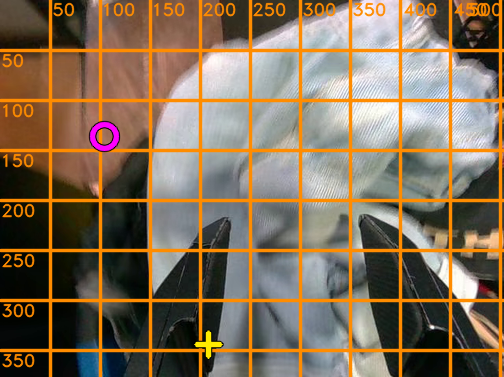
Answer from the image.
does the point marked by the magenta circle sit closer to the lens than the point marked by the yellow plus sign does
no

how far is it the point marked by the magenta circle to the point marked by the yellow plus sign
79.5 cm

